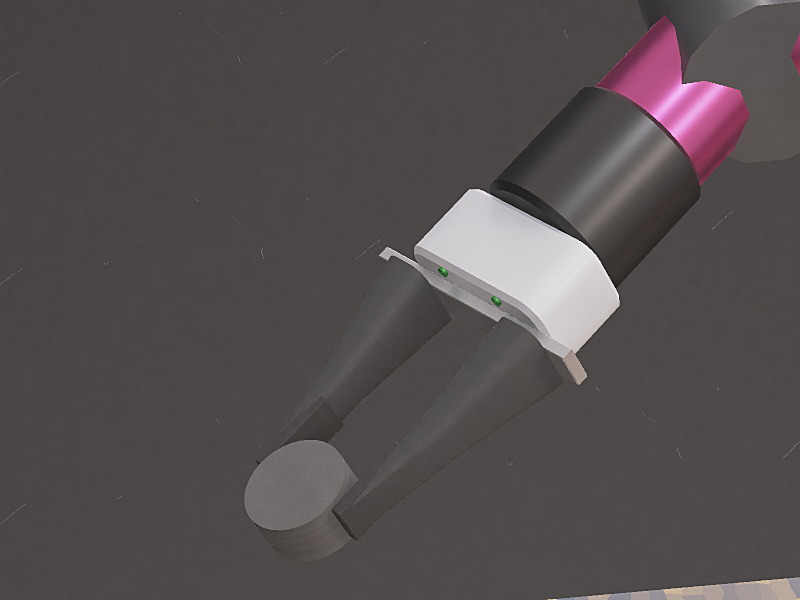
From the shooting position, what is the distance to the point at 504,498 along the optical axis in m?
2.895

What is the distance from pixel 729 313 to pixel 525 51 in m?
0.507

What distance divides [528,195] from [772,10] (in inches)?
5.00

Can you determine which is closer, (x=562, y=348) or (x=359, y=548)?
(x=562, y=348)

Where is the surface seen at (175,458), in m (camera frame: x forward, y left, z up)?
(2.950, 0.207, -0.146)

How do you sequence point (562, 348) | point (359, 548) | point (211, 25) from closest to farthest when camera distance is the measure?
point (562, 348) < point (359, 548) < point (211, 25)

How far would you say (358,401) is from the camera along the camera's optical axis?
1.346 meters

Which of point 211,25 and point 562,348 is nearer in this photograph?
point 562,348

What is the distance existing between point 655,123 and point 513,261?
84 millimetres

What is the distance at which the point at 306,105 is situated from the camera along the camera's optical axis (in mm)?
3408

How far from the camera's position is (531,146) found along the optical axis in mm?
1345

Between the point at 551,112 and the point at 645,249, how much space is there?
80.82 inches

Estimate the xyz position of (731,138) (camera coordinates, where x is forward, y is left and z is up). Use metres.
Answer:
(1.355, -0.140, 0.068)

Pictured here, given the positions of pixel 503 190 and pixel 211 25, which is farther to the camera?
pixel 211 25

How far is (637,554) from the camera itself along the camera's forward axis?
2.831 m

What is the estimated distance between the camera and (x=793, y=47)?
4.390 feet

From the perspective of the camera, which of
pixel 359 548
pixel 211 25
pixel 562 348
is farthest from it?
pixel 211 25

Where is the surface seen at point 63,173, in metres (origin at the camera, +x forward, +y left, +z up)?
(3.319, 0.349, 0.131)

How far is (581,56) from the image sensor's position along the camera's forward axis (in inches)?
136.67

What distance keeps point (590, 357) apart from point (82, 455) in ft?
1.619

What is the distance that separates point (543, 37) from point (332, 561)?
0.875m

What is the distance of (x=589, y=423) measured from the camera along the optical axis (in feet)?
9.765

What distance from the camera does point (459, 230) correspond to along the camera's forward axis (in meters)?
1.344
